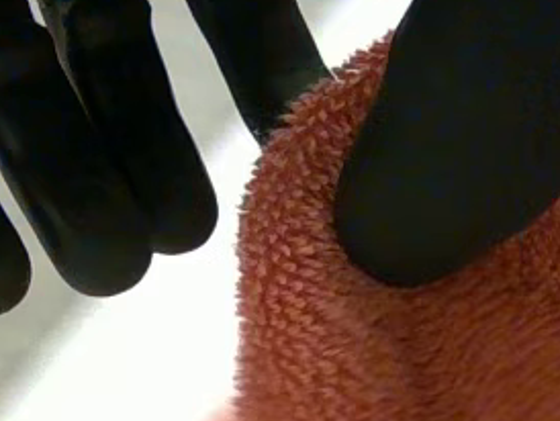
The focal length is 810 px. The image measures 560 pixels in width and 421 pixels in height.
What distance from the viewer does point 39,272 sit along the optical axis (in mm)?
535

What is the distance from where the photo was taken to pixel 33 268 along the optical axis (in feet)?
1.751

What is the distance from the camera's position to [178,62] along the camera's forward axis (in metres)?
0.652

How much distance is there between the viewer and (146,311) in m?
0.498

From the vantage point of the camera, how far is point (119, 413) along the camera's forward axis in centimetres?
38.7

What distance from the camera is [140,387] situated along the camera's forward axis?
396mm
